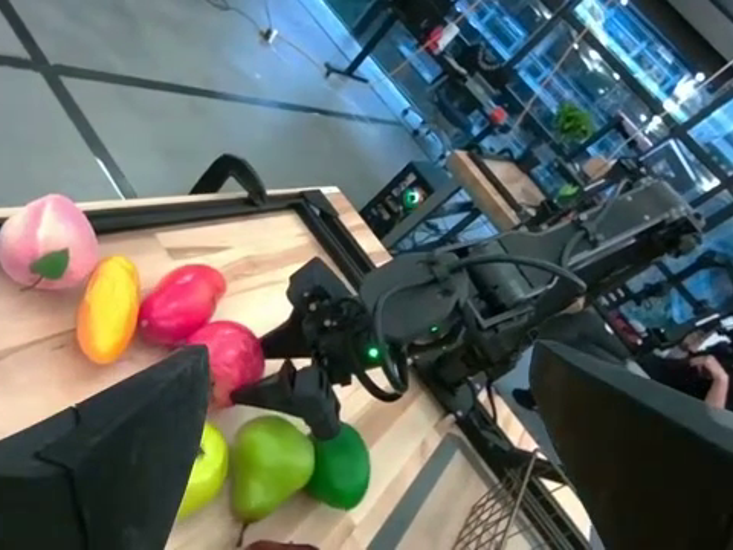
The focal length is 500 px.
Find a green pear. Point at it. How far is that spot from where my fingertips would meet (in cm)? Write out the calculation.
Where the fingertips would meet: pixel (371, 366), depth ≈ 11.0 cm
Green pear: pixel (271, 460), depth ≈ 42.9 cm
Forward = object depth - fingertip depth = 42.9 - 11.0 = 31.9 cm
Right of the fingertips ≈ -5.8 cm
Down from the fingertips ≈ 13.8 cm
Straight-line distance = √(forward² + right² + down²) = √(31.9² + (-5.8)² + 13.8²) = 35.2 cm
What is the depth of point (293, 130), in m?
3.343
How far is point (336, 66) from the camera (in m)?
4.877
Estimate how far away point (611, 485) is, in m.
0.081
